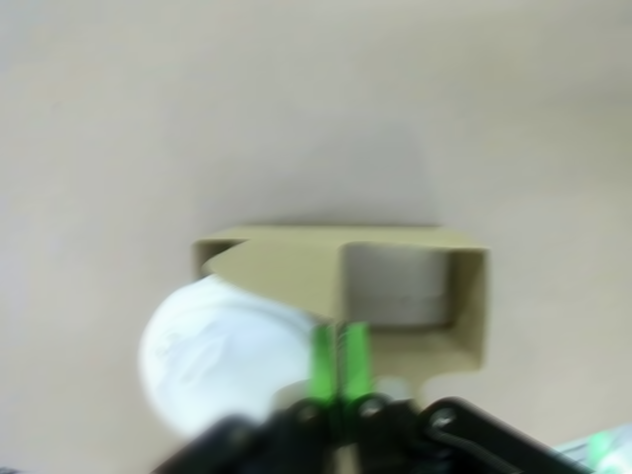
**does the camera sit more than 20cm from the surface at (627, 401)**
Yes.

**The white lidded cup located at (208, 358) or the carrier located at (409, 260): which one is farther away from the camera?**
The carrier.

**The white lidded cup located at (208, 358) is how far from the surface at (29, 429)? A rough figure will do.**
Approx. 44cm.

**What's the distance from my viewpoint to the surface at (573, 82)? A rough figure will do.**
Approx. 34cm.

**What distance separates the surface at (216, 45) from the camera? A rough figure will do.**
Approx. 35cm.

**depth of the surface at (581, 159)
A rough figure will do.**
Approx. 35cm.

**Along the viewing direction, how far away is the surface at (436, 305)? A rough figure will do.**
Approx. 37cm.

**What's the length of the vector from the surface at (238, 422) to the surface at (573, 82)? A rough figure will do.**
Approx. 40cm.

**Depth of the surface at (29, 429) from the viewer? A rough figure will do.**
Approx. 42cm.

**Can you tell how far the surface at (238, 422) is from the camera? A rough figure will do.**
Approx. 10cm.

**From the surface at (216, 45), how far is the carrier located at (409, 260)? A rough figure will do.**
Approx. 26cm.

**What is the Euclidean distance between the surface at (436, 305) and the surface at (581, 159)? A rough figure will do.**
Approx. 20cm.

